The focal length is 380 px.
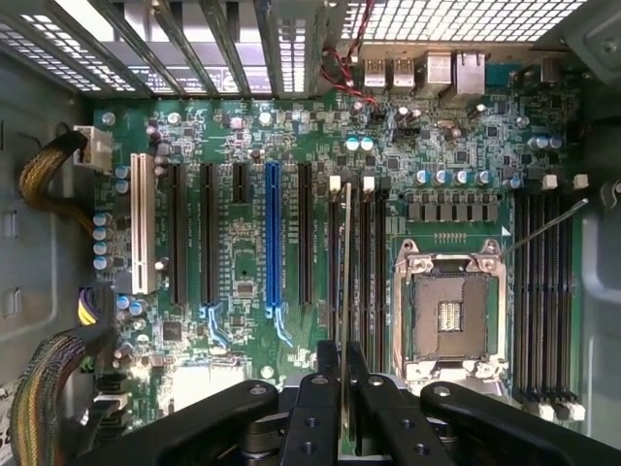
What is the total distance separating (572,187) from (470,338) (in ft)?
0.376

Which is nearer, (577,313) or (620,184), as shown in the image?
(620,184)

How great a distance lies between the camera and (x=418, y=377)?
0.816ft

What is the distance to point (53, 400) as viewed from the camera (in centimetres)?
16.7

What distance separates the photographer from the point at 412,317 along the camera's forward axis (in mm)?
250

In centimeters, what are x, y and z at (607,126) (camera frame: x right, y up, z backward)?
(18.1, 6.7, -22.9)

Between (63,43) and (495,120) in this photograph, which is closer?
(63,43)

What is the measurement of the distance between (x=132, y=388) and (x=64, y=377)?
0.085 m

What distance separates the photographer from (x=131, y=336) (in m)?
0.246

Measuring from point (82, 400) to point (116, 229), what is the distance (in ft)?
0.359

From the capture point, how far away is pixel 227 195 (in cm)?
24.7

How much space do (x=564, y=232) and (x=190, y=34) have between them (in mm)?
250

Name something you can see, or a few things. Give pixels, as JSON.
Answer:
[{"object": "ram", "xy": [345, 281]}]

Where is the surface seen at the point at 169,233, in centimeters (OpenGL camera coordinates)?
(-8.9, 0.2, -24.2)

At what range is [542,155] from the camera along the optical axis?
0.253 meters

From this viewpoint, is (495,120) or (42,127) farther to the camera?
(495,120)

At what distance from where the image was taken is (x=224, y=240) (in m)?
0.248

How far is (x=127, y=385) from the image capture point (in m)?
0.247
